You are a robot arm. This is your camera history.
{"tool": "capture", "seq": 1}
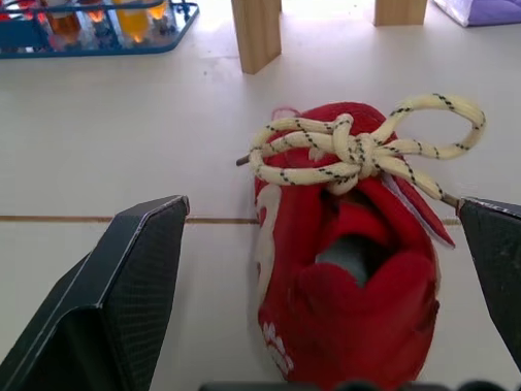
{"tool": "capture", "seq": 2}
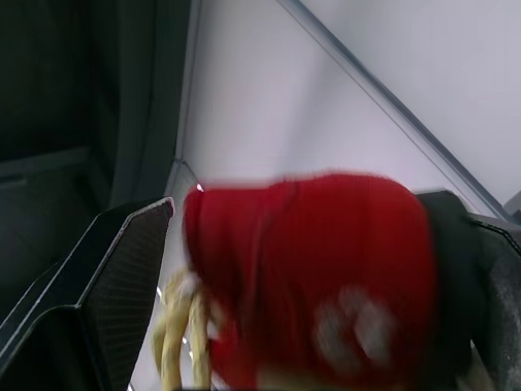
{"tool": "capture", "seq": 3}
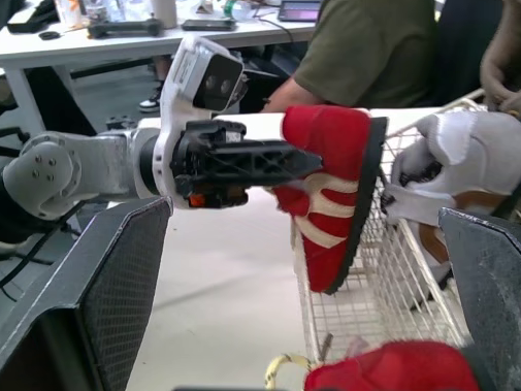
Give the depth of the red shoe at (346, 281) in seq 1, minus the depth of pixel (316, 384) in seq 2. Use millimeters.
26
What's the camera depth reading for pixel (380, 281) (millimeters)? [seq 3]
342
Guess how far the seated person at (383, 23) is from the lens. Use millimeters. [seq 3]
803
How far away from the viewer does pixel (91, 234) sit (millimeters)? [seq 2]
77
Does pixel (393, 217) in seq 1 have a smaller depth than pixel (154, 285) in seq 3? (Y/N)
N.
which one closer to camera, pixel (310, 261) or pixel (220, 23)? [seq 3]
pixel (310, 261)
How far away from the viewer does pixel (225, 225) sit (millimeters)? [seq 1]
202
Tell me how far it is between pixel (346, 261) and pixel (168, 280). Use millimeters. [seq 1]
57
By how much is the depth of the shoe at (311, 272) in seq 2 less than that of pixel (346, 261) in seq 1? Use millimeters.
39
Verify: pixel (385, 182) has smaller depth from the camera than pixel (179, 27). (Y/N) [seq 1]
Y.
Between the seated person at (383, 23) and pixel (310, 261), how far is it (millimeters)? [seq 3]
672
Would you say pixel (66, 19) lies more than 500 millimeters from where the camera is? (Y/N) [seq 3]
Y.
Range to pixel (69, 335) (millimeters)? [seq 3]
62
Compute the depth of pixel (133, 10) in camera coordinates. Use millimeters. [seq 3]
1210
